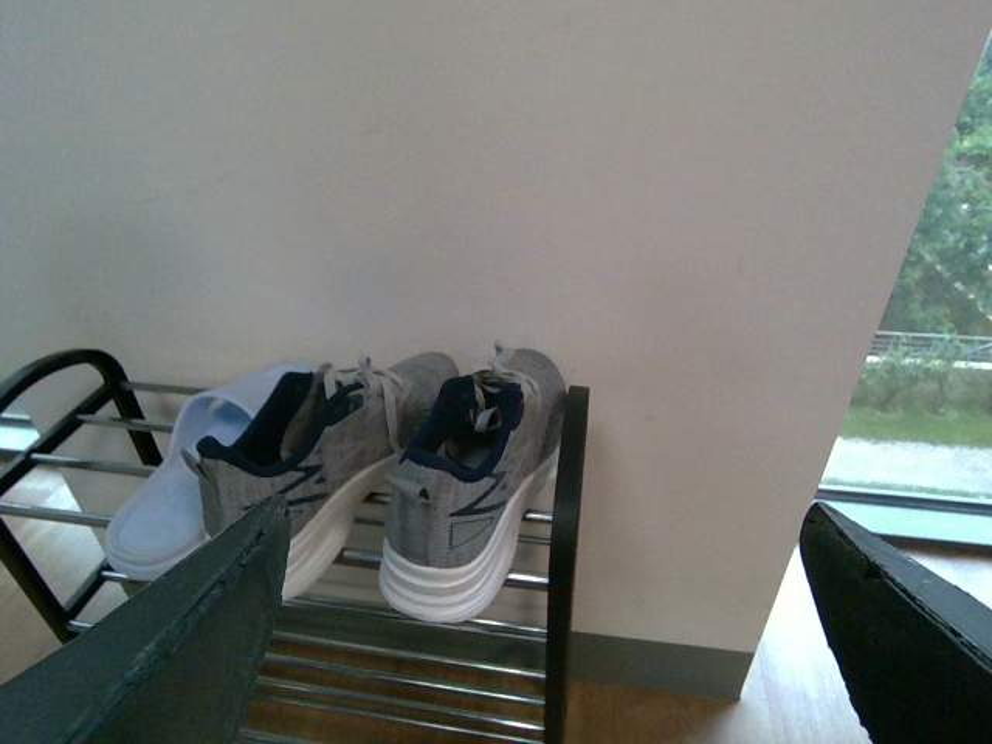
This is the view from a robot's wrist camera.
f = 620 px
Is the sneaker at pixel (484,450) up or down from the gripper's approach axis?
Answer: Down
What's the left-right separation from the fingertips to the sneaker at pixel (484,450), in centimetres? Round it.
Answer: Left 2 centimetres
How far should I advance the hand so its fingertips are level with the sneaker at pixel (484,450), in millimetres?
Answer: 287 millimetres
